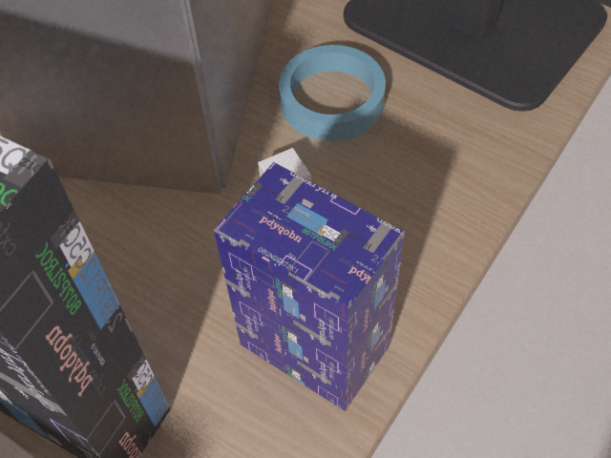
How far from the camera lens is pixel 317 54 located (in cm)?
73.6

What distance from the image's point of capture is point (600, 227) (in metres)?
1.575

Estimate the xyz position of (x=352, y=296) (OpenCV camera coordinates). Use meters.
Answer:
(0.026, 0.037, 0.441)

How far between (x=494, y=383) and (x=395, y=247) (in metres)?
1.014

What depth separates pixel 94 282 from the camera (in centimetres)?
40.4

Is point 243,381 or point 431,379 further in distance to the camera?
point 431,379

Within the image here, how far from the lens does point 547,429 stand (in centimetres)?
135.4

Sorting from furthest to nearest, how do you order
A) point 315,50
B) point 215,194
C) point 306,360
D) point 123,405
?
point 315,50 → point 215,194 → point 306,360 → point 123,405

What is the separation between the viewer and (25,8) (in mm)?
531

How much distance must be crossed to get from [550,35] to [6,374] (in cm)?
57.8

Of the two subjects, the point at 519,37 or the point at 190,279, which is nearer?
the point at 190,279

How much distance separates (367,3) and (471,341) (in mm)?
821

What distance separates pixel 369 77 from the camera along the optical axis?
731 mm

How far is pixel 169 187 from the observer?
684 mm

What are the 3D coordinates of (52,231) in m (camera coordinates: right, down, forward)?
(-0.113, 0.001, 0.353)

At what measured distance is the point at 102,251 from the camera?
2.142 feet

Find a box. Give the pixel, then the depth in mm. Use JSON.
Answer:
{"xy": [310, 281], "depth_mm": 446}

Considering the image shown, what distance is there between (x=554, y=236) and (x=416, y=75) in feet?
3.010
